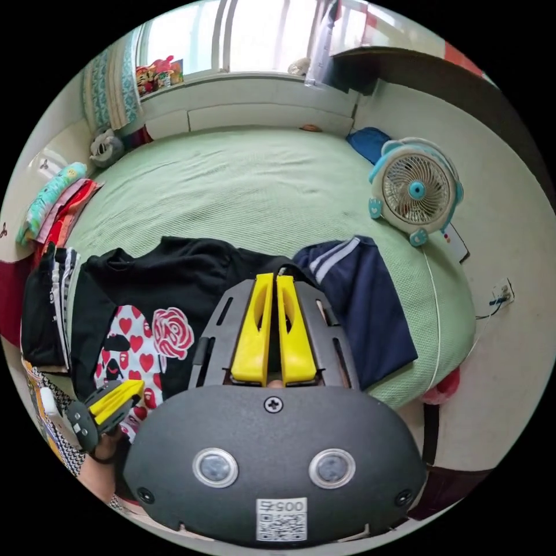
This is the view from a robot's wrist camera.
<question>distance camera point (358, 168)
Use cm. A rough figure will do.</question>
<answer>Its depth is about 63 centimeters.</answer>
<question>How much farther into the scene does point (354, 198) lie than point (195, 233) in cm? A rough figure will do.</question>
<answer>My estimate is 12 centimeters.</answer>
<question>Point (144, 290) or point (367, 181), which one's closer?</question>
<answer>Point (144, 290), I think.</answer>
<question>At what distance from the camera does point (202, 174) appear in cm? A rough figure will do.</question>
<answer>50 centimeters.</answer>
<question>In this picture, how far from the camera is point (378, 320) in cm? A rough figure will do.</question>
<answer>Roughly 27 centimeters.</answer>
